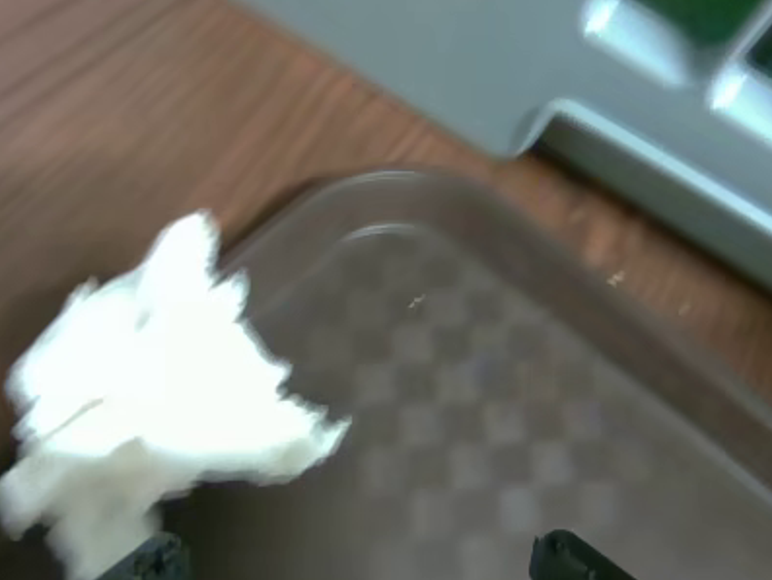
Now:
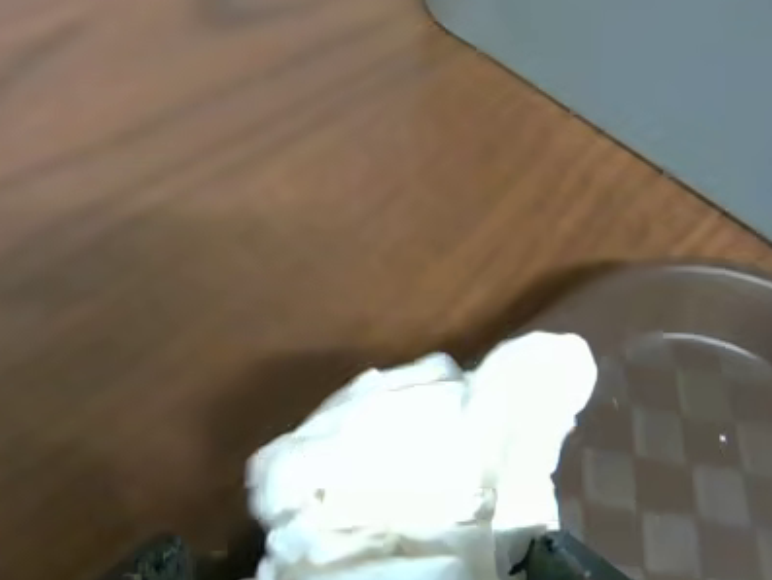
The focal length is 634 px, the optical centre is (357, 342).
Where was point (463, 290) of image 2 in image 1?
[213, 212]
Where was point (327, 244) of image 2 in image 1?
[93, 186]
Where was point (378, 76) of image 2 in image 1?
[129, 22]
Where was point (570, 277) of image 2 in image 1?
[302, 190]
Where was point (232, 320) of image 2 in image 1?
[15, 263]
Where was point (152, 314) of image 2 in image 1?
out of view
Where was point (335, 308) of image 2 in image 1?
[104, 241]
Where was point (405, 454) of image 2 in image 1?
[121, 347]
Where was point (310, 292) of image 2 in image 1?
[81, 231]
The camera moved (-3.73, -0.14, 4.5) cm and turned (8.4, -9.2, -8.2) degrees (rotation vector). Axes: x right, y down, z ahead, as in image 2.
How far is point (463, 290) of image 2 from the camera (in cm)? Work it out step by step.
Match in image 1: (213, 212)
Lens distortion: small
With the camera's turn undone = (213, 212) rotated by (-8.4, 9.2, 8.2) degrees = (331, 297)
Parallax in x = 331 - 463 = -132 px
Pixels from centre = 331 - 357 = -26 px
Depth = (focal length * move right - pixels from centre * move ahead) / parallax = (634 * (-3.73) - (-26) * 4.5) / (-132) = (-2364.82 - (-117)) / (-132) = -2247.82 / (-132) = 17.0 cm
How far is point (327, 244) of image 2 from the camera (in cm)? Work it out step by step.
Match in image 1: (93, 186)
Lens distortion: small
With the camera's turn undone = (93, 186) rotated by (-8.4, 9.2, 8.2) degrees = (227, 261)
Parallax in x = 227 - 327 = -100 px
Pixels from centre = 227 - 357 = -130 px
Depth = (focal length * move right - pixels from centre * move ahead) / parallax = (634 * (-3.73) - (-130) * 4.5) / (-100) = (-2364.82 - (-585)) / (-100) = -1779.82 / (-100) = 17.8 cm
